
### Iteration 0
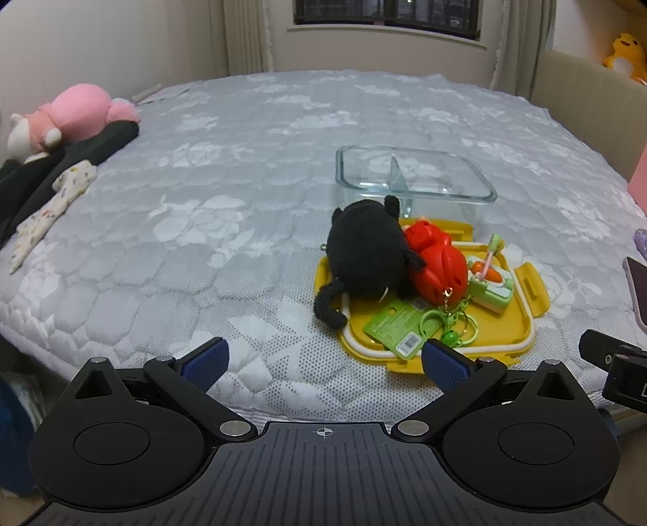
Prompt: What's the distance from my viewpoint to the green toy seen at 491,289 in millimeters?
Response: About 242 mm

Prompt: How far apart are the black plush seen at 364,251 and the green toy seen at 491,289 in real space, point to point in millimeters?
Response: About 123 mm

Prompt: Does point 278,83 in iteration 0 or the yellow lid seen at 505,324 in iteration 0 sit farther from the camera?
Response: Point 278,83 in iteration 0

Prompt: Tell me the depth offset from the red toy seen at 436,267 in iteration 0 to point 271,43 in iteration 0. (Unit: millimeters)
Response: About 1524 mm


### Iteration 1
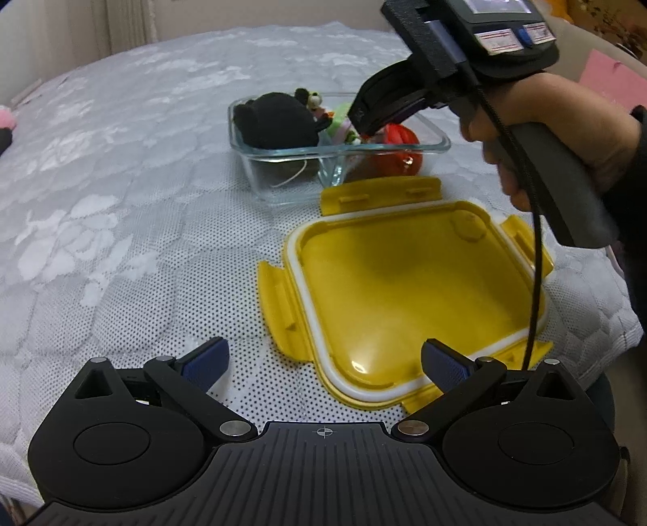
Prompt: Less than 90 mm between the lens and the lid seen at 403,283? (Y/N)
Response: N

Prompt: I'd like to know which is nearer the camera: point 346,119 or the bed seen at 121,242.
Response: The bed seen at 121,242

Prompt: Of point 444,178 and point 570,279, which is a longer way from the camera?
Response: Point 444,178

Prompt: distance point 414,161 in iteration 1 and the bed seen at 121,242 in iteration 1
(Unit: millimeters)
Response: About 267 mm

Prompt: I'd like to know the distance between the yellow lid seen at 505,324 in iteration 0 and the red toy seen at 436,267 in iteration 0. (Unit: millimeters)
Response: About 94 mm

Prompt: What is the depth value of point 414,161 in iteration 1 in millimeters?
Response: About 261 mm

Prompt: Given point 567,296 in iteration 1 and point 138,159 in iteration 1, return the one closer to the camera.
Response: Point 567,296 in iteration 1

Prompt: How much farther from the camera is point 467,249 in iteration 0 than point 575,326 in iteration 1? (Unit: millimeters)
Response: 121 mm

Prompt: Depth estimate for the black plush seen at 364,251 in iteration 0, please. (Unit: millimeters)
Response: About 237 mm

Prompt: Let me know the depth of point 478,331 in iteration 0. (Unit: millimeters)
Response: About 236 mm

